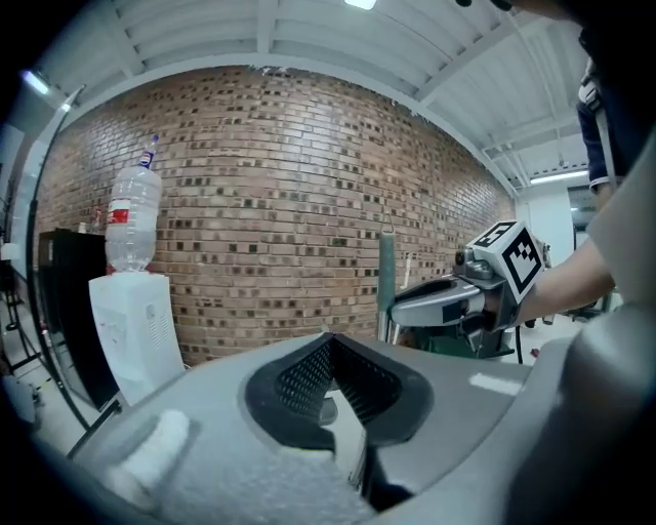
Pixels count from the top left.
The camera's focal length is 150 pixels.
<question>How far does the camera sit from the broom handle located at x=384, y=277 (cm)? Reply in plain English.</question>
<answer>The z-distance from the camera to the broom handle located at x=384, y=277 is 17.2 cm.</answer>
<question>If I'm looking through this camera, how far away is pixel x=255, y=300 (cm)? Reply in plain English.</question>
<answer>The distance from the camera to pixel x=255, y=300 is 77.9 cm.</answer>
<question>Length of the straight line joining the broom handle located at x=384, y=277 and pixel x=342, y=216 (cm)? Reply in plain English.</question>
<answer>Taking depth into account, the broom handle located at x=384, y=277 and pixel x=342, y=216 are 78.0 cm apart.</answer>
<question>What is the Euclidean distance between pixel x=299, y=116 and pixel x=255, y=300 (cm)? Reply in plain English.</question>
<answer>The vector from pixel x=299, y=116 to pixel x=255, y=300 has a length of 117.1 cm.</answer>
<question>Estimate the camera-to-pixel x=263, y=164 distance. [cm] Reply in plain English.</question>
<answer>From the lens, pixel x=263, y=164 is about 75.4 cm away.</answer>
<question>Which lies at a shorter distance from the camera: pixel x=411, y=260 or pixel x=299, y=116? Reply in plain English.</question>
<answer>Of the two, pixel x=411, y=260 and pixel x=299, y=116, the one nearest the camera is pixel x=299, y=116.</answer>
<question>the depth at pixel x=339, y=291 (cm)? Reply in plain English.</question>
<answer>The distance from the camera to pixel x=339, y=291 is 92.0 cm.</answer>
